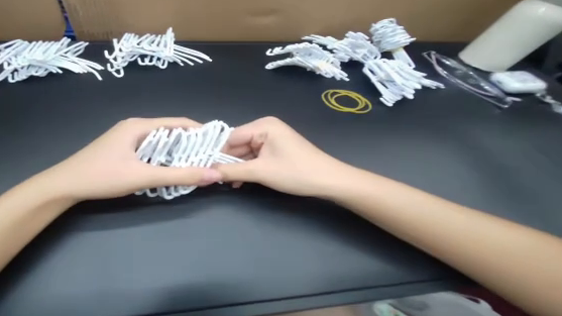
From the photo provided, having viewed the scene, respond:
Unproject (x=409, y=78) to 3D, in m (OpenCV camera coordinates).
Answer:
(0.154, -0.128, 0.411)

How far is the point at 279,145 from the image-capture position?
0.856 feet

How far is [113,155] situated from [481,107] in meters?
0.470

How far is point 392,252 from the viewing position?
0.307 meters

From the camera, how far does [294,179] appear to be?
258 mm

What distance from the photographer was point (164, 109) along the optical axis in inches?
13.64

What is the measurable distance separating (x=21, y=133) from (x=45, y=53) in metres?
0.125

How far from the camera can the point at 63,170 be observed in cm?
20.7

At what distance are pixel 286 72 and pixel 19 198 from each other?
13.72 inches

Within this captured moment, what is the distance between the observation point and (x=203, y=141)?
0.240 m

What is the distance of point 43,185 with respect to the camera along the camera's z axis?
0.198m

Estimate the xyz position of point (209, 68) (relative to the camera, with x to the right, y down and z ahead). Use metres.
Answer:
(-0.088, -0.151, 0.385)

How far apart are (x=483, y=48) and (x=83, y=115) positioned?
22.92 inches

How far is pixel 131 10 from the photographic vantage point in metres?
0.332

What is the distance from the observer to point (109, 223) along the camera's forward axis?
10.19 inches

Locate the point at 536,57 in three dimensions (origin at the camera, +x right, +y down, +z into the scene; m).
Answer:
(0.402, -0.218, 0.574)
